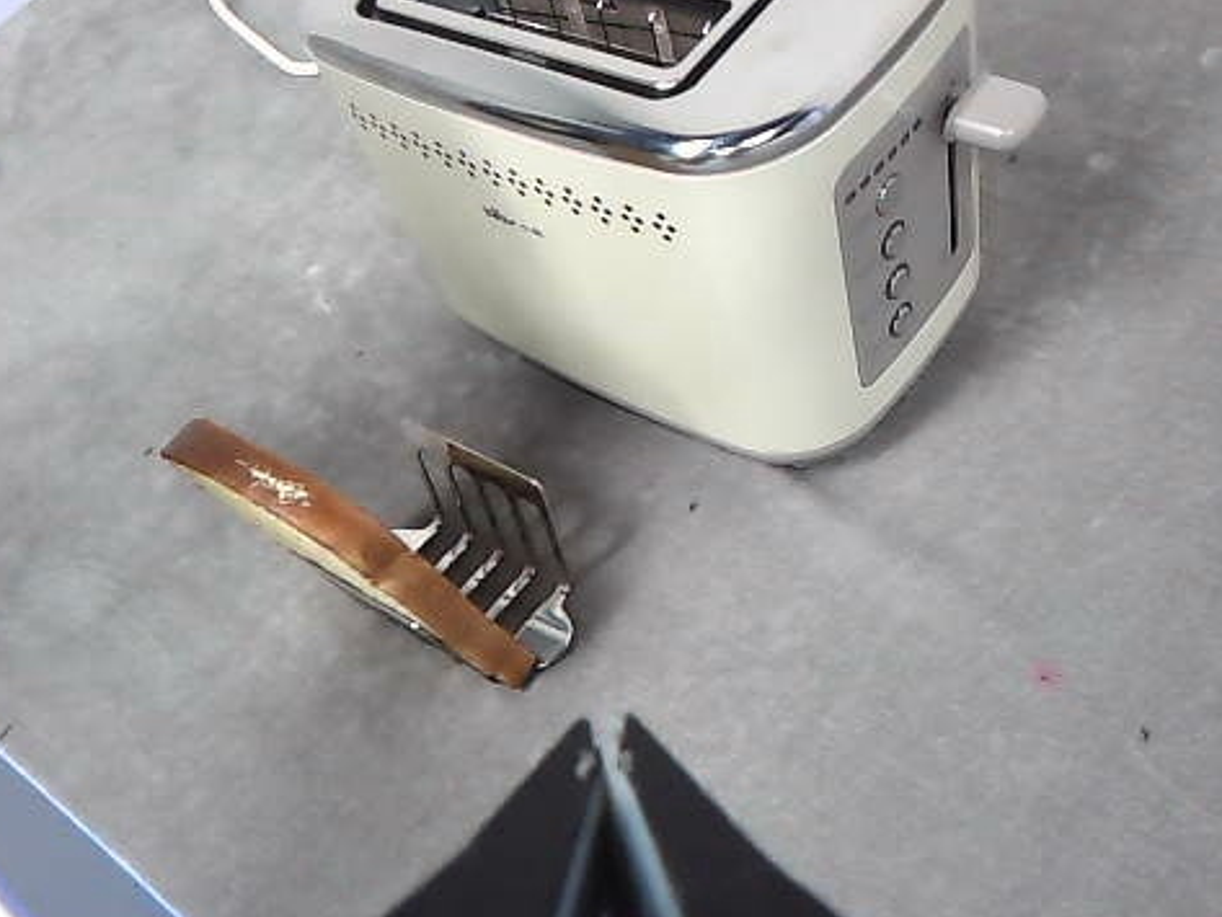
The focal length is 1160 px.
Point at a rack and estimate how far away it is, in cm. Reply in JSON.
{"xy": [489, 556], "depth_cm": 51.4}
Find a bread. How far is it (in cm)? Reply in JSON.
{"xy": [342, 546], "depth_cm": 37.3}
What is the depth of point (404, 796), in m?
0.462
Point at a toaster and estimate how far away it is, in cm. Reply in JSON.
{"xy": [665, 246], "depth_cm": 39.6}
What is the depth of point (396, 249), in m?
0.650
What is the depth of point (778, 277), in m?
0.393
